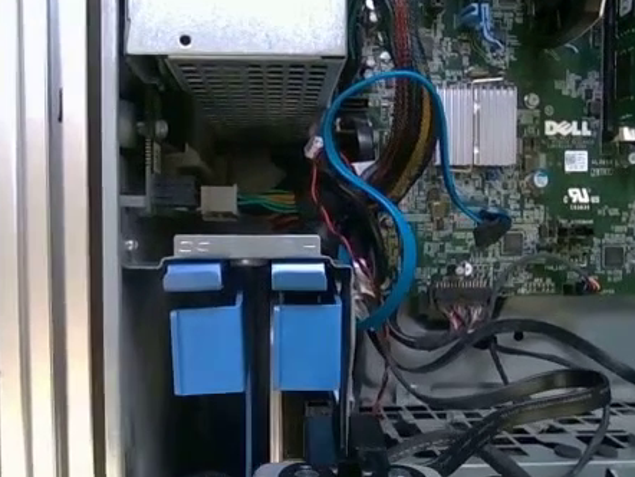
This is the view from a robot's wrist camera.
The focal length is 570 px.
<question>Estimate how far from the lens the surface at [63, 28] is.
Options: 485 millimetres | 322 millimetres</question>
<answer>322 millimetres</answer>
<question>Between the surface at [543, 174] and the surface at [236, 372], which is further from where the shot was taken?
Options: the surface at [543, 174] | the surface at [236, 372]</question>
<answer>the surface at [543, 174]</answer>
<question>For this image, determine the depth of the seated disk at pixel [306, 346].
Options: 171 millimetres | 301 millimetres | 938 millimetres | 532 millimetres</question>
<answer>171 millimetres</answer>
